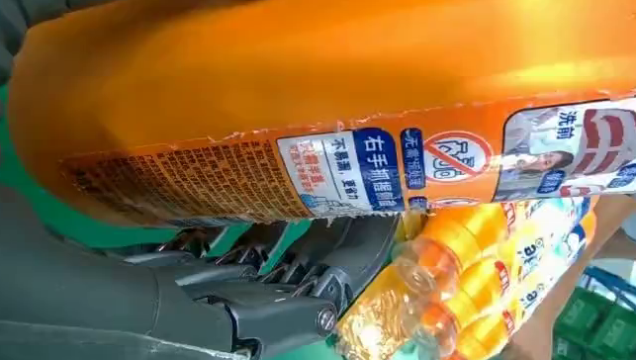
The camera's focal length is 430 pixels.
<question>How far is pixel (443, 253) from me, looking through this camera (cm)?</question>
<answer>About 38.8 centimetres</answer>
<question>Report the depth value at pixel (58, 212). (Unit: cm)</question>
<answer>About 22.7 centimetres</answer>
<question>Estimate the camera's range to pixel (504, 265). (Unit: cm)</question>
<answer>About 45.3 centimetres</answer>
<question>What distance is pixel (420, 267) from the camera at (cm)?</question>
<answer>About 39.3 centimetres</answer>
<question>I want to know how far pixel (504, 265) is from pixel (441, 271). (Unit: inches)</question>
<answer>About 4.1 inches</answer>
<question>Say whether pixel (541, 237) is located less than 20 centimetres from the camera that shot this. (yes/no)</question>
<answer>No</answer>
